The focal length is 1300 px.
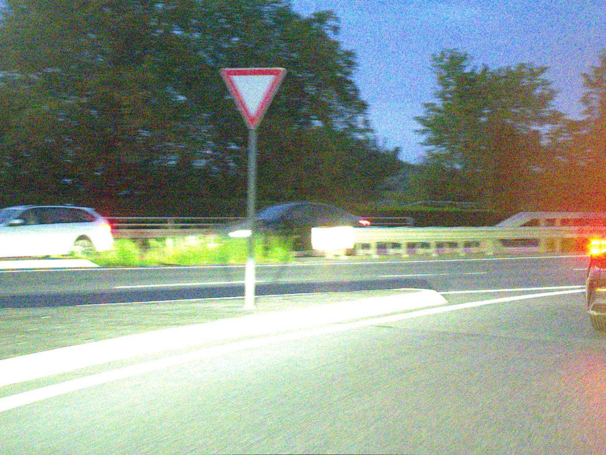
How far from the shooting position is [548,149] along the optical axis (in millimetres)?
75460

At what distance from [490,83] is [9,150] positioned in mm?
37147

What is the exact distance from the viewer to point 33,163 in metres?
50.5

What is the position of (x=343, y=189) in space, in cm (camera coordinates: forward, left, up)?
(5932, -187, 175)

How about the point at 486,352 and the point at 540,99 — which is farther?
the point at 540,99

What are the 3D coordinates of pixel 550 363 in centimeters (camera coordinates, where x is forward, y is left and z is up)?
(1311, -250, -136)

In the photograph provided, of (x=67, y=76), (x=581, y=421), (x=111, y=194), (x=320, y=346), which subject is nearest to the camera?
(x=581, y=421)

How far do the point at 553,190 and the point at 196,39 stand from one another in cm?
2810

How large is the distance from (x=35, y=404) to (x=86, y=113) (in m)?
40.2

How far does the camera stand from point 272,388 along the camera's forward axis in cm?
1085

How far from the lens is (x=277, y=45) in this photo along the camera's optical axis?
56.8m

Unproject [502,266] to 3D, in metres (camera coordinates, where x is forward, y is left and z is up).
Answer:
(29.98, -4.60, -0.90)

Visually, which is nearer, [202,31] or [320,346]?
[320,346]

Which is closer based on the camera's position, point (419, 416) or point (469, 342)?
point (419, 416)

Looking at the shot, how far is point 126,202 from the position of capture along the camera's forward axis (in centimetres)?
5179

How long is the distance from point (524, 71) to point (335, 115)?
2272 centimetres

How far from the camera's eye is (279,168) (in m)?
69.7

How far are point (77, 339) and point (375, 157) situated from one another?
172ft

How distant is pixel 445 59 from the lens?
261ft

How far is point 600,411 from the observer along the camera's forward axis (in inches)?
397

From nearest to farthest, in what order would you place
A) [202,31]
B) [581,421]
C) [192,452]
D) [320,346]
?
[192,452]
[581,421]
[320,346]
[202,31]

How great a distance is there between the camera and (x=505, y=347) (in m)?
14.3

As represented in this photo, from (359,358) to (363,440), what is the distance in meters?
4.30
